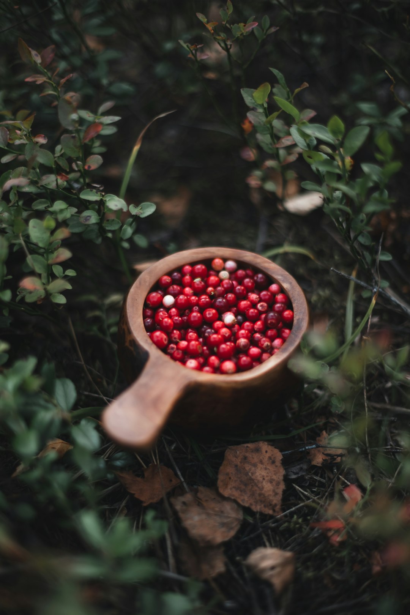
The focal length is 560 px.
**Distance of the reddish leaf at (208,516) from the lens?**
Depth: 286 mm.

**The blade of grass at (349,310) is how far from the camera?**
Looks like 363 mm.

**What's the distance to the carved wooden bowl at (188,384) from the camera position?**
Around 282 mm.

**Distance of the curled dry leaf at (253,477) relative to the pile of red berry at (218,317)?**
Around 94 mm, point to point.

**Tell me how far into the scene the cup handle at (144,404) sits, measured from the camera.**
Looks like 268 mm.

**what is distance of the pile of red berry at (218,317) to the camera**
Approximately 339 mm.

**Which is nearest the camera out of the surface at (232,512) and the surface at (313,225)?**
I'd say the surface at (232,512).

